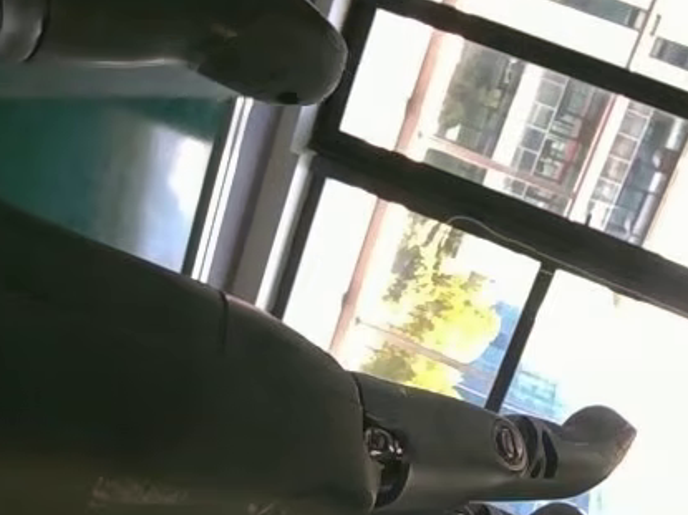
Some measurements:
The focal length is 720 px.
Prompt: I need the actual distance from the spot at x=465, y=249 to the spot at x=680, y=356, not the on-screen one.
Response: ~0.76m

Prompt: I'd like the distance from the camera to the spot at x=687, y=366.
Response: ~2.12m

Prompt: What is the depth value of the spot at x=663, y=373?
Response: ~2.14m

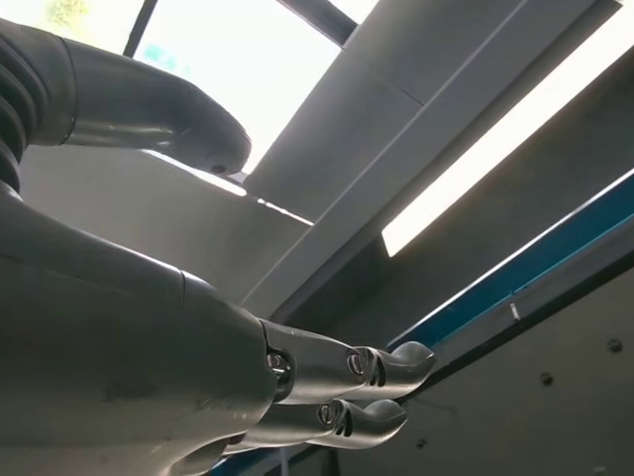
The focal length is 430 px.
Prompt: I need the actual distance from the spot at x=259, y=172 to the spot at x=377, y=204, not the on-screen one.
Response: ~0.76m

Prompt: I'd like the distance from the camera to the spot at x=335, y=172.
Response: ~2.60m

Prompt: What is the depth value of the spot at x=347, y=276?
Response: ~2.85m

